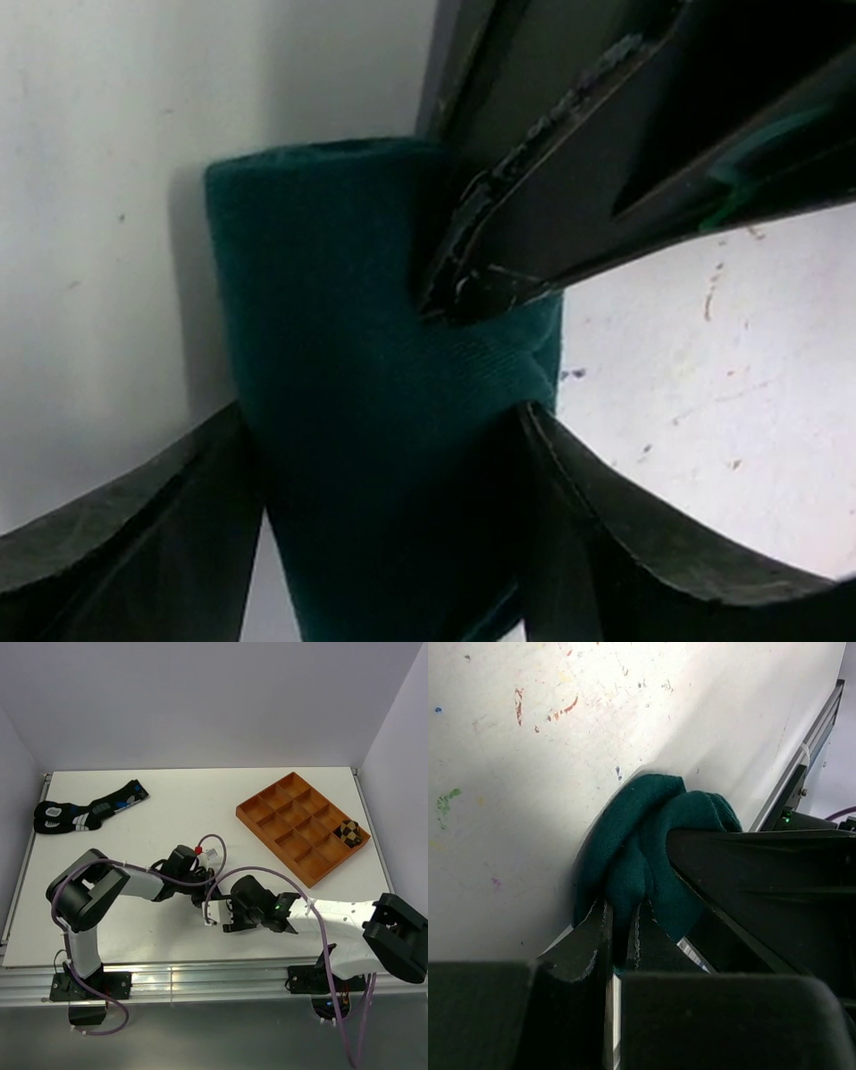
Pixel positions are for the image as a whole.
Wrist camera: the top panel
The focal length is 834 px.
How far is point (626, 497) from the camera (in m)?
0.097
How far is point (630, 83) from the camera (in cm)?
9.4
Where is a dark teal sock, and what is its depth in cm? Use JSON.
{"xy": [356, 421], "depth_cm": 12.9}
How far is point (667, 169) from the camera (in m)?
0.107
